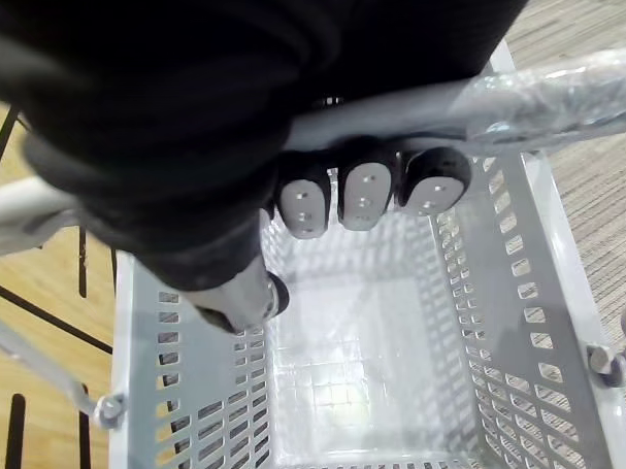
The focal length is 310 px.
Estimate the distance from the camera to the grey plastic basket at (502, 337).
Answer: 0.221 metres.
